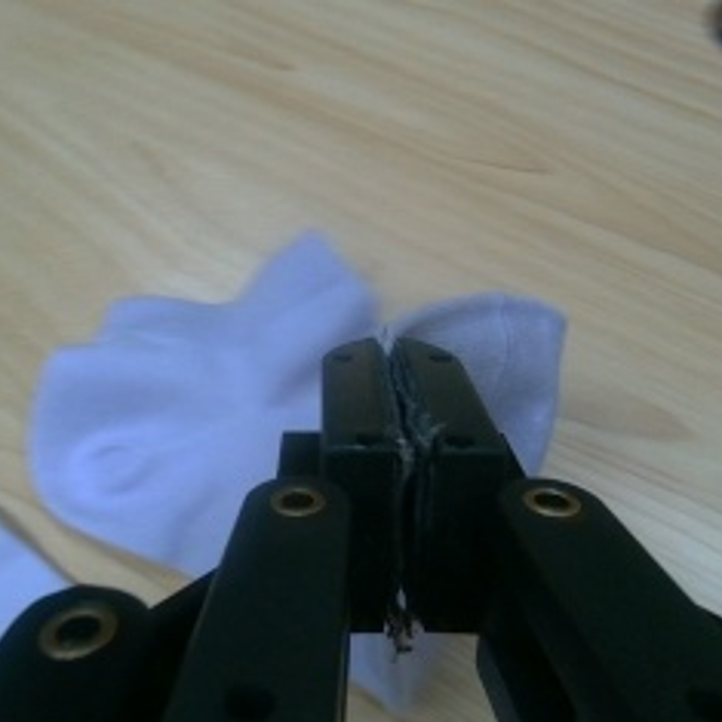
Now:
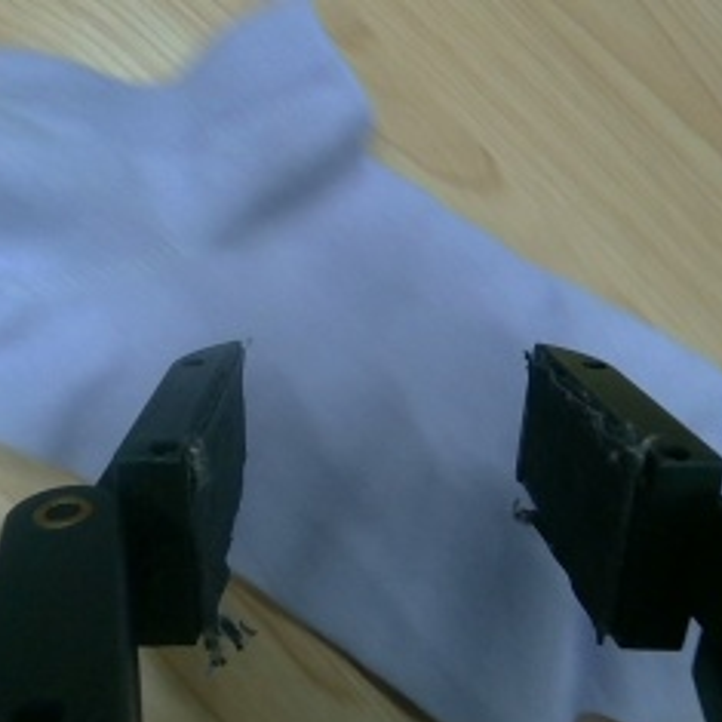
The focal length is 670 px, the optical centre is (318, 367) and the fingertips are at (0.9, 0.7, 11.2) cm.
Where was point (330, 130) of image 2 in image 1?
[342, 316]
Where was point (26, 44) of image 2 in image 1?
[146, 293]
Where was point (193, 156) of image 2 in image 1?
[249, 346]
